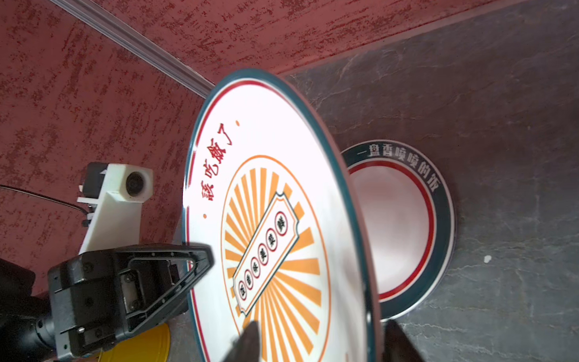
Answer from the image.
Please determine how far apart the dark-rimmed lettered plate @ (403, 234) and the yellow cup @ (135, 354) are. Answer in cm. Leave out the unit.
51.6
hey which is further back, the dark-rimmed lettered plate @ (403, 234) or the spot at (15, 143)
spot at (15, 143)
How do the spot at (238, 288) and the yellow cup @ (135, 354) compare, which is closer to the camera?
spot at (238, 288)
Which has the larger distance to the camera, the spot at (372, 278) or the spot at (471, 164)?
spot at (471, 164)
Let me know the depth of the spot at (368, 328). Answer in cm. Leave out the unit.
7.6
